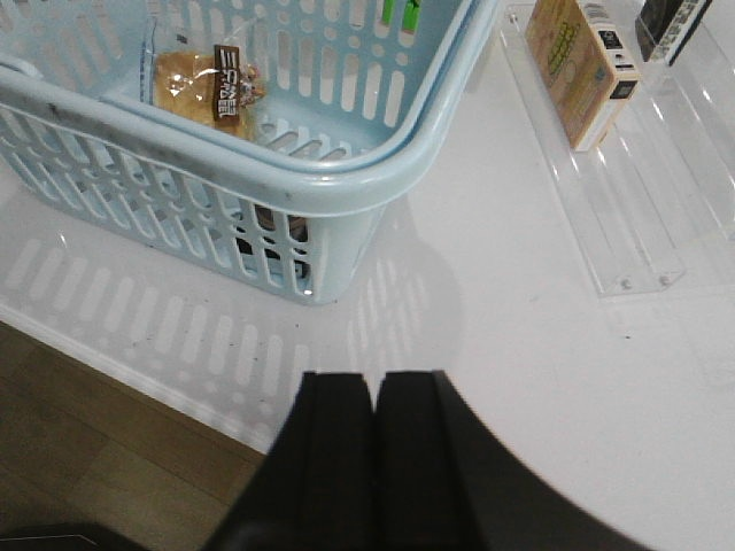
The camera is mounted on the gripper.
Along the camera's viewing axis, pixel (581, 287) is 43.6 centimeters out.
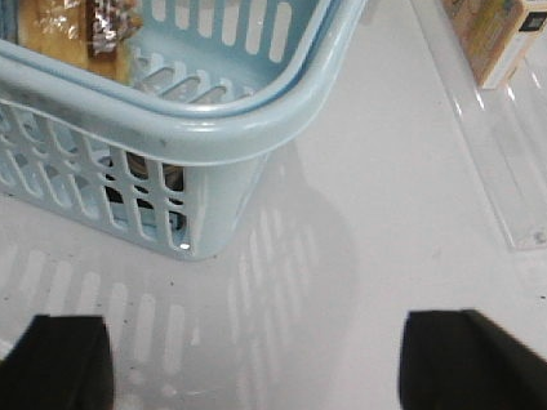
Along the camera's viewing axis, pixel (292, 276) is 41.4 centimeters out.
